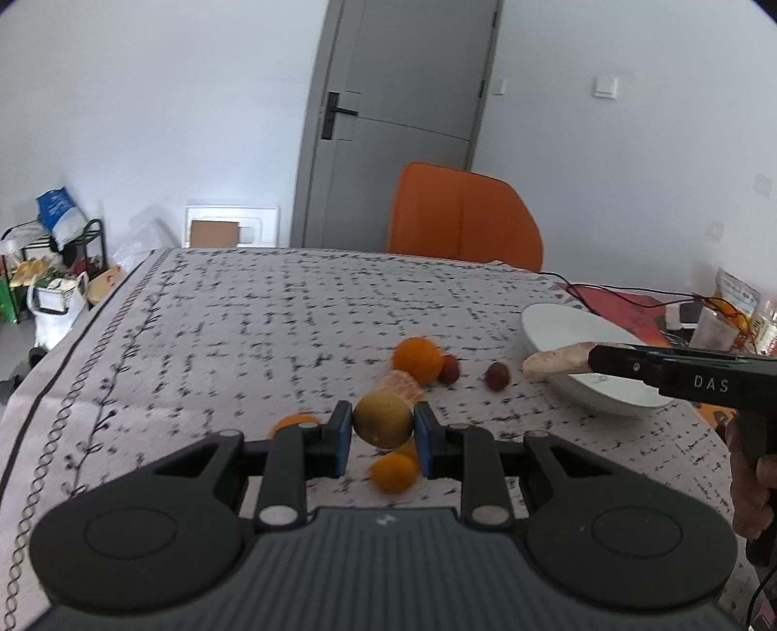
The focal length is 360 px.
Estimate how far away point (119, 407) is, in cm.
20.3
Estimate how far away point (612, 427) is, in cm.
28.7
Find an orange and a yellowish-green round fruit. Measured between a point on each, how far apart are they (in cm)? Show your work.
Orange: pixel (416, 356), depth ≈ 28.7 cm
Yellowish-green round fruit: pixel (381, 415), depth ≈ 14.0 cm
Offset in the image plane ≈ 2.8 cm
Depth offset = 28.7 - 14.0 = 14.7 cm
Distance = √(offset in the image plane² + depth offset²) = √(2.8² + 14.7²) = 15.0 cm
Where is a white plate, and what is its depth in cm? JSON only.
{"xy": [551, 327], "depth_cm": 41.4}
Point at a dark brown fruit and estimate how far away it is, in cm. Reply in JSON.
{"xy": [498, 375], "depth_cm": 31.0}
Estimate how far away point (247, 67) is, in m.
1.244
